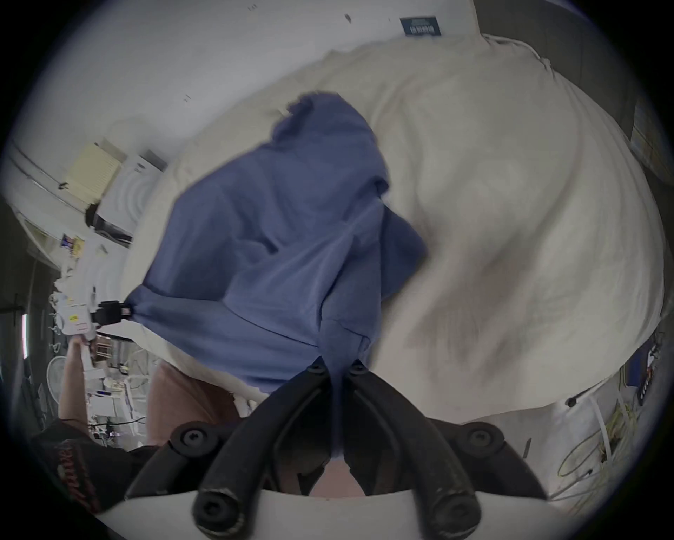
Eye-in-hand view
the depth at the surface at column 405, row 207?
0.19 m.
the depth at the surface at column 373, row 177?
0.20 m.
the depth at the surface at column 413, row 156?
0.20 m.
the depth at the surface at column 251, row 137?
0.38 m.
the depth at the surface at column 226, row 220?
0.28 m.
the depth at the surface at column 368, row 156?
0.21 m.
